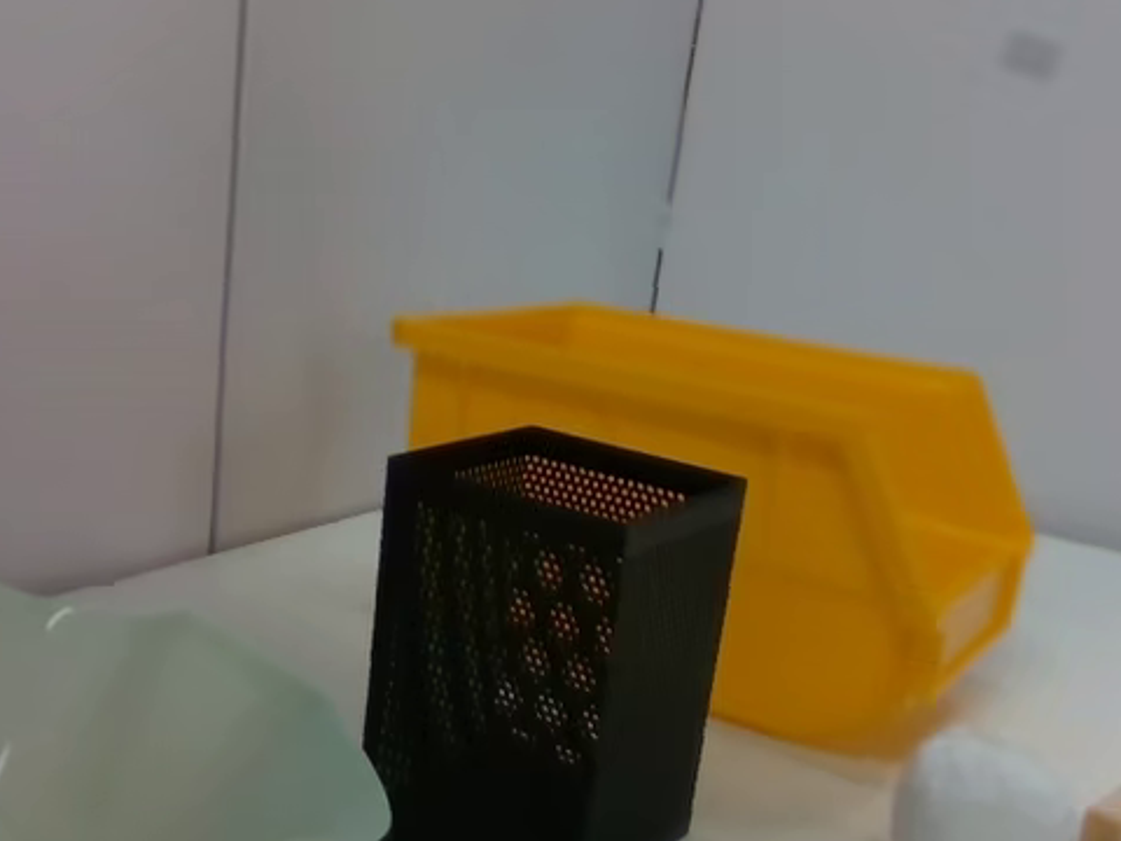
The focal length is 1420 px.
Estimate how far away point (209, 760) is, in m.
0.362
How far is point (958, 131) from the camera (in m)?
0.829
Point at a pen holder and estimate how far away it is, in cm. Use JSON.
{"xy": [552, 566], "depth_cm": 34.3}
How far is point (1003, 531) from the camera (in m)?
0.555
